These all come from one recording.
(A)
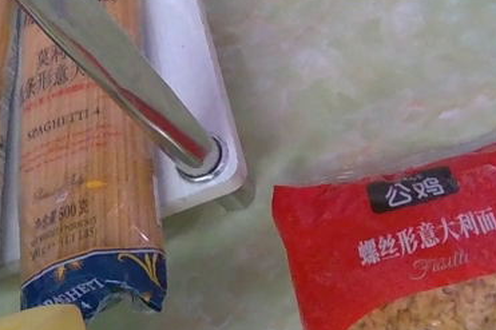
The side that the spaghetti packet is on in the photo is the left.
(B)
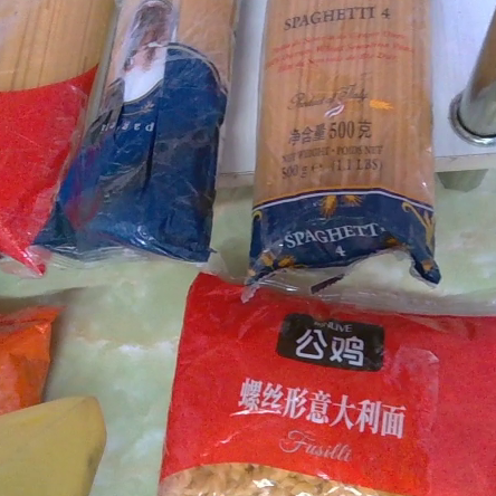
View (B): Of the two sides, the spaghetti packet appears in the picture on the right.
